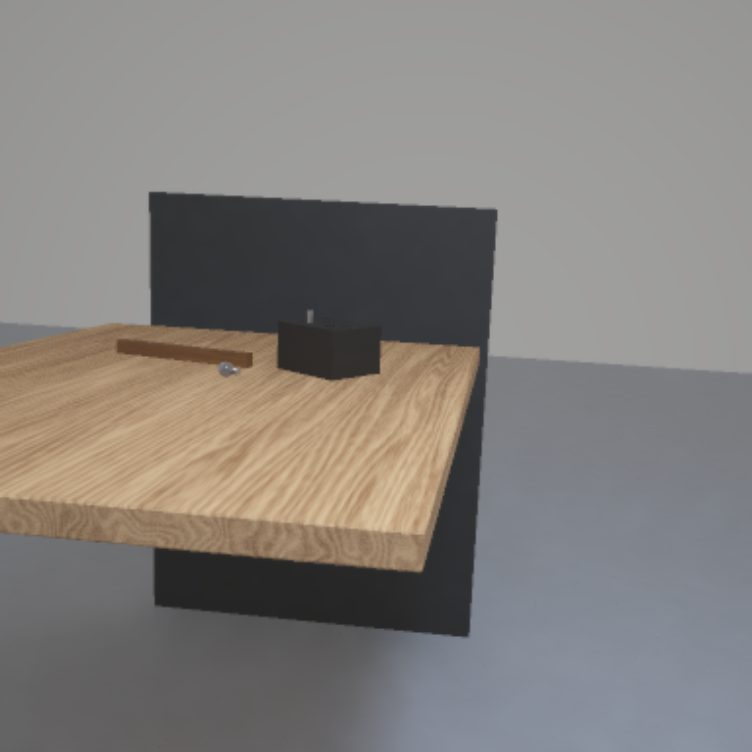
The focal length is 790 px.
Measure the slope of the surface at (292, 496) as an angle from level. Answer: about 0 deg
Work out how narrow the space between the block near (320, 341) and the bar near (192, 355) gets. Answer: about 35 millimetres
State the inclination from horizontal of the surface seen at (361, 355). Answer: about 90 deg
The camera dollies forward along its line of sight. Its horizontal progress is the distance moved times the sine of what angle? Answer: about 79 deg
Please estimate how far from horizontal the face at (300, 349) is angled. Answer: about 90 deg
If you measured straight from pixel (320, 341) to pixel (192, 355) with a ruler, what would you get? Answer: about 204 millimetres
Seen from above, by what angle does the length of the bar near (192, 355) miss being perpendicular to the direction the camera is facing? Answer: about 22 deg
